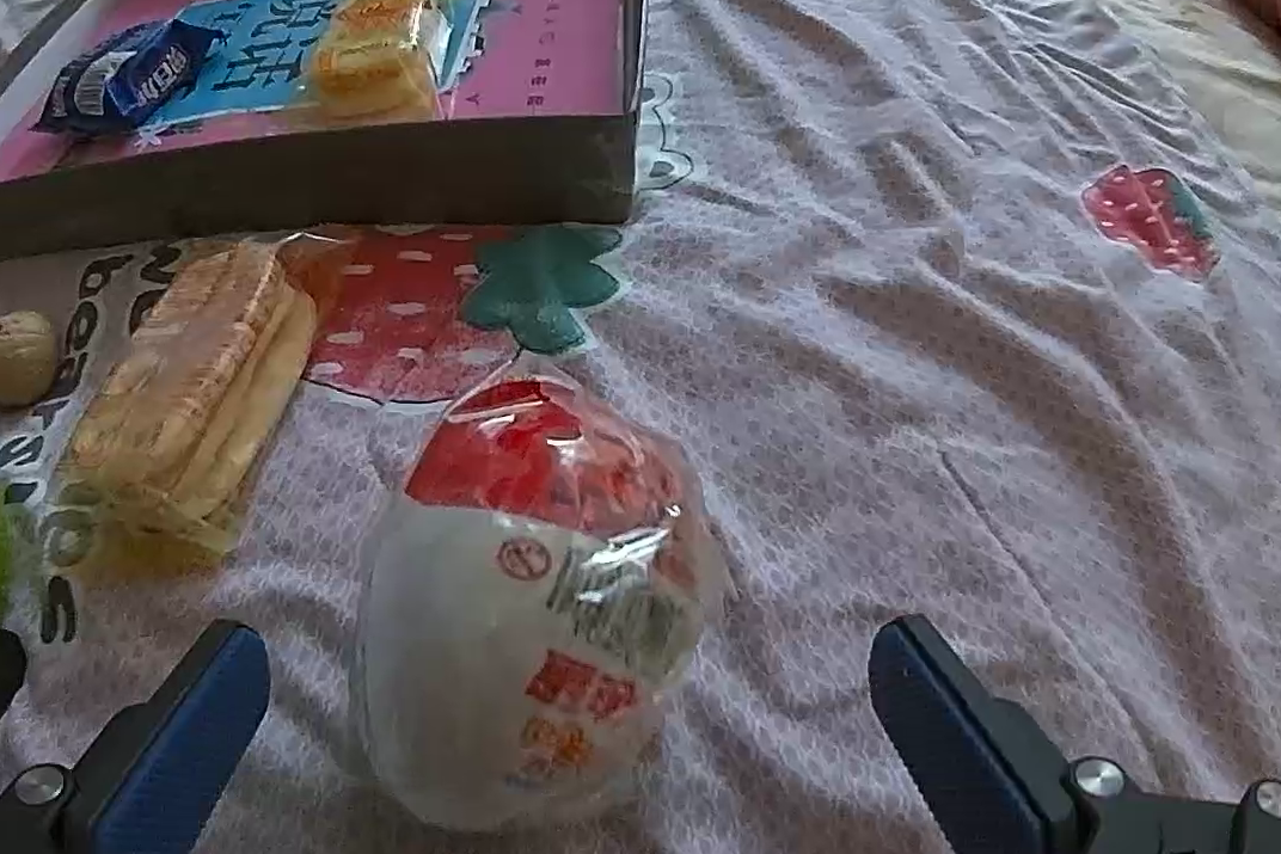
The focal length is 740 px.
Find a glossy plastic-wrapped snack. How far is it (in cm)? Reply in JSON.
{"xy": [539, 612], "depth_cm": 8.8}
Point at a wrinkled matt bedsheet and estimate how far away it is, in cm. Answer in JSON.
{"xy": [915, 152], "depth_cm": 20.9}
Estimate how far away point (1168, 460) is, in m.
0.144
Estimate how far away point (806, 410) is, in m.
0.159
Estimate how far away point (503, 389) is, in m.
0.111
